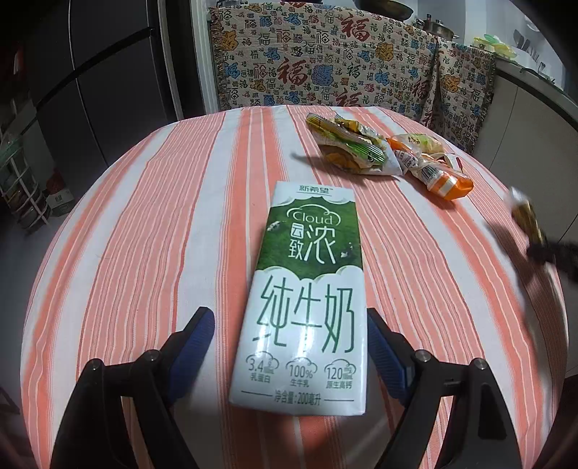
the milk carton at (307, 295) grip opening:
5cm
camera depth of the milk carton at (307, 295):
9cm
